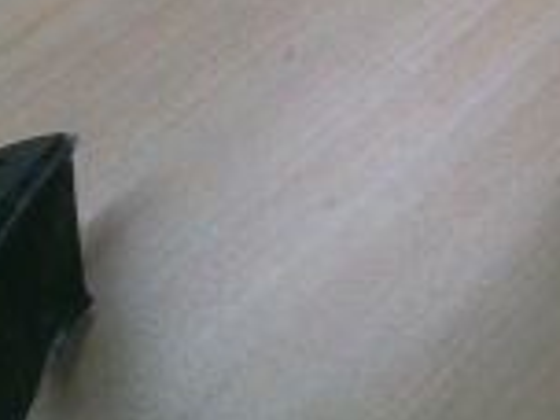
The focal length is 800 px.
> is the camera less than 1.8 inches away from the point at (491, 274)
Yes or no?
No
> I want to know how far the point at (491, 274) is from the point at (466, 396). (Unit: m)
About 0.017 meters
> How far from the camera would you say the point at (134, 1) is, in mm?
About 127 millimeters
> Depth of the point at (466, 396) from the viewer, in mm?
About 104 millimeters
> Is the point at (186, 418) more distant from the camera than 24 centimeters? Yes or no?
No
